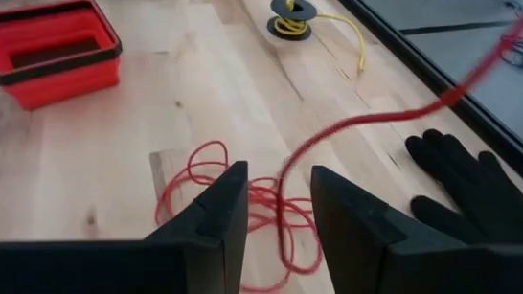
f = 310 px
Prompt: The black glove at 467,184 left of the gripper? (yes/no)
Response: No

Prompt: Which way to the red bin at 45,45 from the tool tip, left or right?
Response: Left

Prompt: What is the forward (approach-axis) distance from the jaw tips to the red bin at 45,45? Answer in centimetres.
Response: Approx. 26.9 centimetres

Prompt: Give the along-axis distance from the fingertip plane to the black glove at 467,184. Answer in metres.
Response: Approx. 0.153 metres

